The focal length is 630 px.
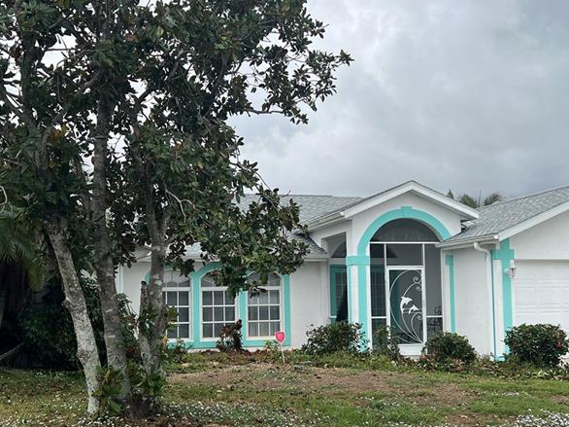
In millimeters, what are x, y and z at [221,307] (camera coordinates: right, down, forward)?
(-1654, 2495, 16394)

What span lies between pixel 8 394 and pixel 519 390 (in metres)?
8.20

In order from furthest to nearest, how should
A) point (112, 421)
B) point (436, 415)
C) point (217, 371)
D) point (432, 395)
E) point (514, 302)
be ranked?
point (514, 302) > point (217, 371) > point (432, 395) > point (436, 415) > point (112, 421)

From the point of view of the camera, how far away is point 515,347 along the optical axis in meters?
13.1

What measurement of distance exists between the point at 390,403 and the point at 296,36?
17.2 feet

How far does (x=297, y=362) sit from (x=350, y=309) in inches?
87.2

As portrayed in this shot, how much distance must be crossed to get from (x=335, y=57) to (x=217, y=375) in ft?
21.0

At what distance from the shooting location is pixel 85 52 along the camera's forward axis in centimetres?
664

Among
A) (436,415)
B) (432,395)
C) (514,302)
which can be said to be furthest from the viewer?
(514,302)

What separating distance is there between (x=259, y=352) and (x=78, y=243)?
835cm

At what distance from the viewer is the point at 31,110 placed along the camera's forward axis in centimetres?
674

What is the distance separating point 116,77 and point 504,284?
11010 mm

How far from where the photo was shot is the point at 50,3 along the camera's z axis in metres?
6.75

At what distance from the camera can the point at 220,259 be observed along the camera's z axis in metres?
6.03

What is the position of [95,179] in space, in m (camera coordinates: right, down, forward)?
(-2.21, -0.39, 7.36)

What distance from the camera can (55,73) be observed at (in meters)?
6.85

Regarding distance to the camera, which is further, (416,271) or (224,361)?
(416,271)

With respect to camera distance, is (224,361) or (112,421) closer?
(112,421)

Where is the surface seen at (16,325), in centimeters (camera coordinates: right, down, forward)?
(-521, 218, 1200)

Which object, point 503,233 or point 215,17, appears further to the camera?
point 503,233

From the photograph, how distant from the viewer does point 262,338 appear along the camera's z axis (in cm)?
1643

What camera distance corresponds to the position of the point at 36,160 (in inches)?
258

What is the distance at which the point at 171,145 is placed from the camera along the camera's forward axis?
249 inches
